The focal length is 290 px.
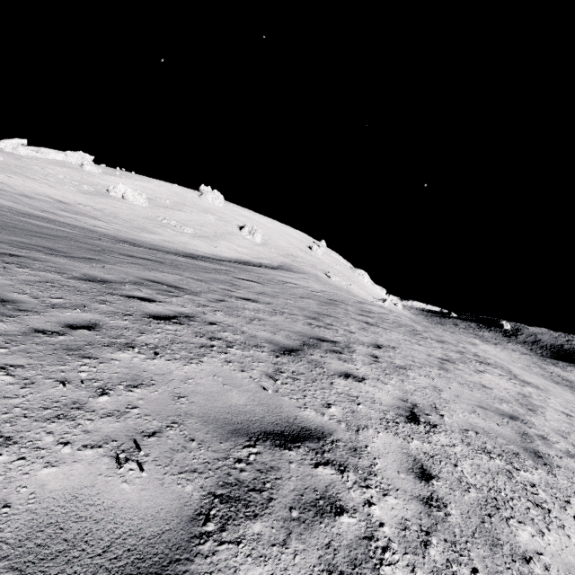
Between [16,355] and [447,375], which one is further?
[447,375]

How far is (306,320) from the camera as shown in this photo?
852 centimetres

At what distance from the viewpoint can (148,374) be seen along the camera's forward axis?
2941 mm

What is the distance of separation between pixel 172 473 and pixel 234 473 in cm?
42

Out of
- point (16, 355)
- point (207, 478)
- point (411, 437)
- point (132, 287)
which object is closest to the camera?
point (207, 478)

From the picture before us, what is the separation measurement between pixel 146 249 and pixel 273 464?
1932 centimetres

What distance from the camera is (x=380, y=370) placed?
5.84m

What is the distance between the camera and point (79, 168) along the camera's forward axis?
6378 cm

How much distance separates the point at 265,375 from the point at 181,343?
1.25m

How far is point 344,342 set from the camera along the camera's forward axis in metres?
7.14

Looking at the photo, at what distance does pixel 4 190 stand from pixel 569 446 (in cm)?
4736

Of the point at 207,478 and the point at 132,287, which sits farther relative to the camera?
the point at 132,287

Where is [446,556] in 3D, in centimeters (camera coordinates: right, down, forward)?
(108, 182, 195)

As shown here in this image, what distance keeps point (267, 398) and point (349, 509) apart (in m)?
1.39

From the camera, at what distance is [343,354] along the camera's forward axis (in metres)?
6.03

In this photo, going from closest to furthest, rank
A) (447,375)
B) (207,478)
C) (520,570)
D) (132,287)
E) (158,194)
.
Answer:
(207,478) → (520,570) → (132,287) → (447,375) → (158,194)

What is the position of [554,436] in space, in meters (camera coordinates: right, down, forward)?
(5.46, 3.04, 5.88)

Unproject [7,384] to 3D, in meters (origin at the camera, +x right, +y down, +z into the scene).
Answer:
(-2.13, 0.74, 2.18)

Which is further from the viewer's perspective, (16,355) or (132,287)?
(132,287)

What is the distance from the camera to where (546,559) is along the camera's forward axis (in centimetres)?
228

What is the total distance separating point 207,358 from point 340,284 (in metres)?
57.1

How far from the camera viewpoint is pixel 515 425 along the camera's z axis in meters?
5.55

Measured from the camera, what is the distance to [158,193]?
218 feet
